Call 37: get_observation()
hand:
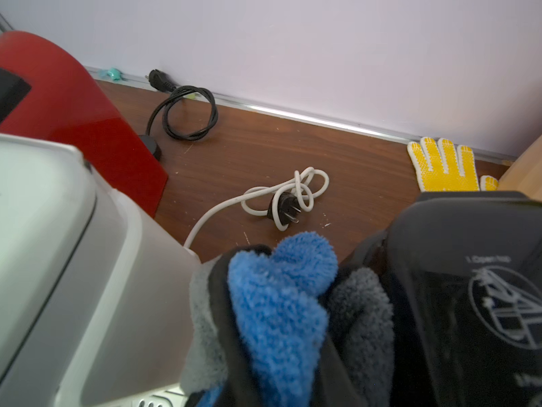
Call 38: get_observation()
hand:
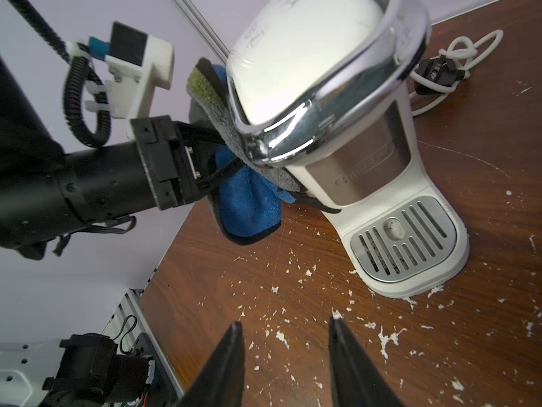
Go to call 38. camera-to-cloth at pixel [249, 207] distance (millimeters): 238
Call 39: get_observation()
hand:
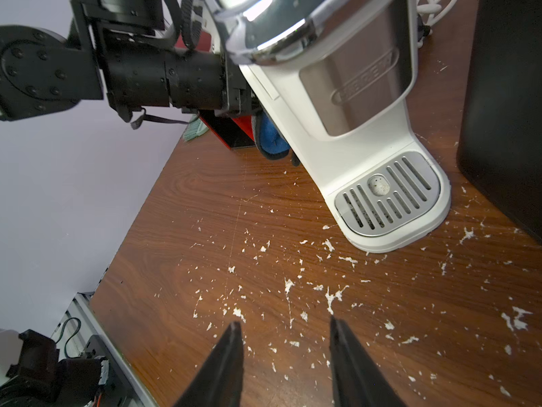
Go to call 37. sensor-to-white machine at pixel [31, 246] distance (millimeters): 82
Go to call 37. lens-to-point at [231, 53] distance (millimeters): 412
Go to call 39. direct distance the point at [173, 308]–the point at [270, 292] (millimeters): 199
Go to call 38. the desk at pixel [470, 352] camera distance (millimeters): 187
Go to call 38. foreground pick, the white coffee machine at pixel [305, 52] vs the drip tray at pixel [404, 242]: white coffee machine
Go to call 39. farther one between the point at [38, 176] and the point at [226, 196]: point at [38, 176]
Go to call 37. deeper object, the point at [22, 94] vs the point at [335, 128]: point at [335, 128]
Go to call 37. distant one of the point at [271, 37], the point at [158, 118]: point at [158, 118]
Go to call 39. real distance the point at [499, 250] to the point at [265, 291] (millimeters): 241
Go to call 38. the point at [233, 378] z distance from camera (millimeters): 77
